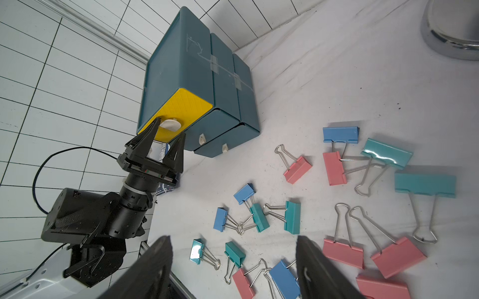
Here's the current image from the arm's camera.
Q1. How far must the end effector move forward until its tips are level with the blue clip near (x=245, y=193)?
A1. Approx. 25 cm.

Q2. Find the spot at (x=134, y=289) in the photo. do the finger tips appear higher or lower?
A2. The finger tips are higher in the photo.

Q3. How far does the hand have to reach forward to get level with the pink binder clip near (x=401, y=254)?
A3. Roughly 7 cm ahead of the tips.

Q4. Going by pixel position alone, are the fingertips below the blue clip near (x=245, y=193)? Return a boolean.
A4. True.

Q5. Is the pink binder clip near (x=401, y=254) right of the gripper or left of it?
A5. The answer is right.

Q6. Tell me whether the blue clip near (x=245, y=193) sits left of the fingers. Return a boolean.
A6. False

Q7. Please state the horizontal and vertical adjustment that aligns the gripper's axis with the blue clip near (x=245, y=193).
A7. The gripper should go 3 cm to the right and 17 cm down.

